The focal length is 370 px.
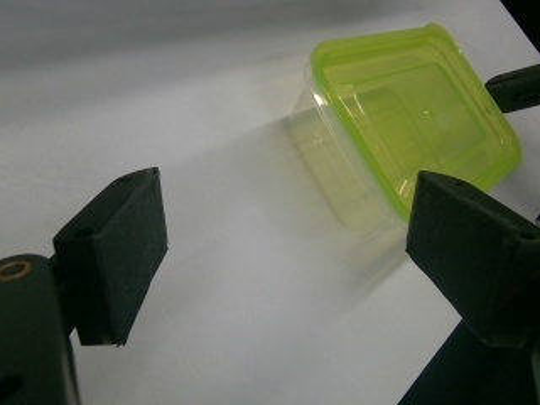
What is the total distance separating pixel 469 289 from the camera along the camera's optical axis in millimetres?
84

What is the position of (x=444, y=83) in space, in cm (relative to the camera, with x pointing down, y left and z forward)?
(-7.8, -11.4, 24.0)

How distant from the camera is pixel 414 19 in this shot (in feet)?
1.180

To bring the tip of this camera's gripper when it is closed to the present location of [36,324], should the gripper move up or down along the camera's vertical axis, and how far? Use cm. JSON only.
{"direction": "down", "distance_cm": 2.4}

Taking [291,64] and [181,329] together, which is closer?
[181,329]

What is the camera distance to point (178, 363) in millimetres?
144

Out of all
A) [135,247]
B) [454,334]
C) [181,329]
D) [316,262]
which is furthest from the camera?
[454,334]

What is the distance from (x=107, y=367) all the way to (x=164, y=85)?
136 millimetres

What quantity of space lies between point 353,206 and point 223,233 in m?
0.089

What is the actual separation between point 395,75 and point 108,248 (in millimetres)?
197

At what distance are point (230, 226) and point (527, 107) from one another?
241 mm

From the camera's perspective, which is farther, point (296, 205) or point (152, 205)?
point (296, 205)

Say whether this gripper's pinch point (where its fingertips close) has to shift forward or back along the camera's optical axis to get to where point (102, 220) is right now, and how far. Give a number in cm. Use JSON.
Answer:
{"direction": "back", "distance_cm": 3.2}

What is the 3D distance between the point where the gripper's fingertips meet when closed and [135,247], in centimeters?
4.3

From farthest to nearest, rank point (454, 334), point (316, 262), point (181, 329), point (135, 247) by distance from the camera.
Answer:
1. point (454, 334)
2. point (316, 262)
3. point (181, 329)
4. point (135, 247)

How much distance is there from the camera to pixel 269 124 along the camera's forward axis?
0.217 meters

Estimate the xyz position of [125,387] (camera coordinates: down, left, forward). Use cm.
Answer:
(6.8, 5.3, 13.3)

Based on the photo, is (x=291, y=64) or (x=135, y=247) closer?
(x=135, y=247)

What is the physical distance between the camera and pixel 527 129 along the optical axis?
1.260ft

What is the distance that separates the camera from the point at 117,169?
16.3 cm

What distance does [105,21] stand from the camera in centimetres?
18.9

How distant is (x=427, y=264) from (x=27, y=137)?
158mm

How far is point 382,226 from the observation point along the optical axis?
230 mm

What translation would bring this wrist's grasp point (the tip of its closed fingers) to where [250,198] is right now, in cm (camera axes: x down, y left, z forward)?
(0.2, 1.3, 8.3)

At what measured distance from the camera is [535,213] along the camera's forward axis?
0.326 meters

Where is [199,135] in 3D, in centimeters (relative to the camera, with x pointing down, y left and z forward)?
(-3.5, 3.7, 19.1)
